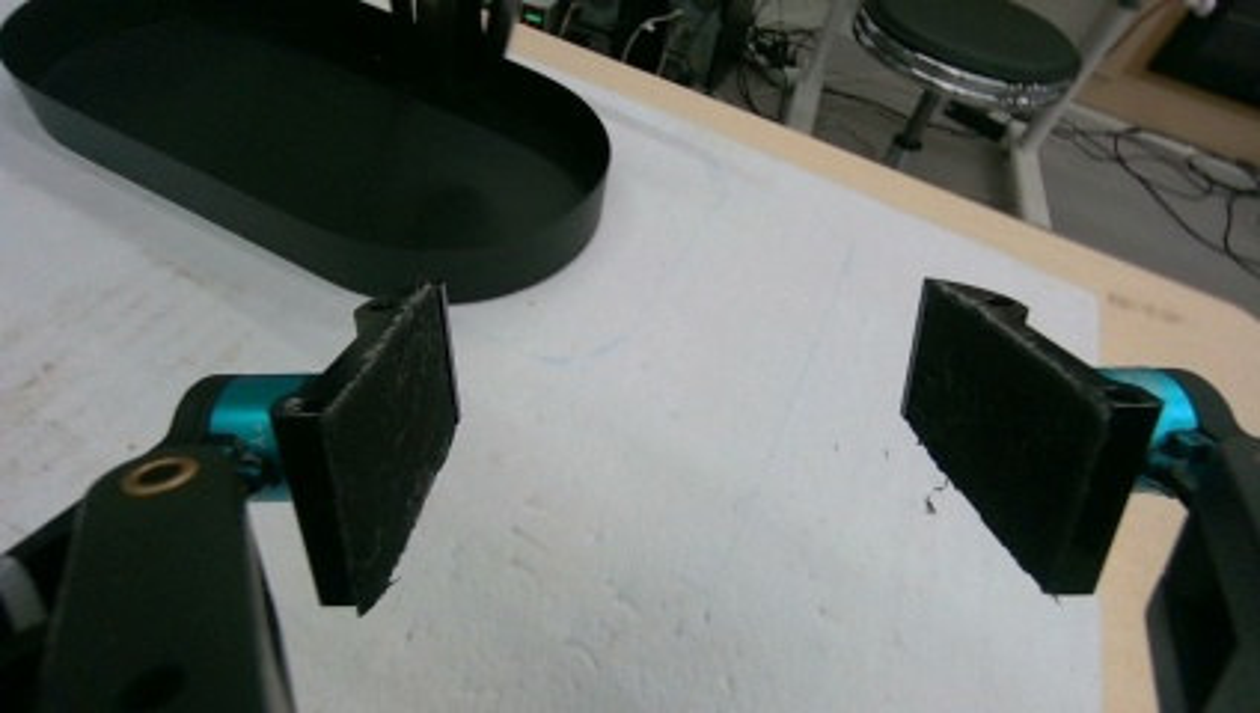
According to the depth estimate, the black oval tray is 12.7in from the camera.
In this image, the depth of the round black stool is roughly 33.3in.
